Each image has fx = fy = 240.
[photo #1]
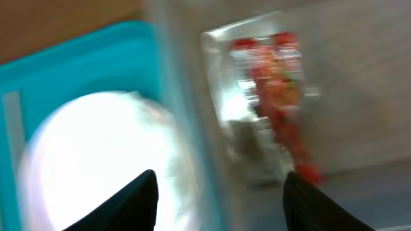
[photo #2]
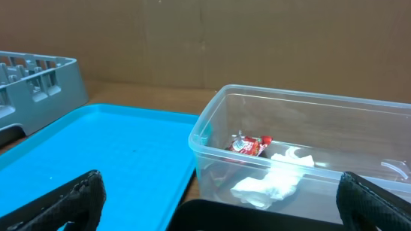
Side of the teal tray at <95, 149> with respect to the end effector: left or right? Left.
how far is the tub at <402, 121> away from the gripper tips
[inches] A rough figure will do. 15 in.
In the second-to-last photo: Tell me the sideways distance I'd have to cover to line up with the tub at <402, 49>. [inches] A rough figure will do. 6 in to the right.
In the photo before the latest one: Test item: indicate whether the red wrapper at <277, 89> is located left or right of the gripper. Right.
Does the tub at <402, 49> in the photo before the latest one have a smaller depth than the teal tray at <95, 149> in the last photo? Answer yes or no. Yes.
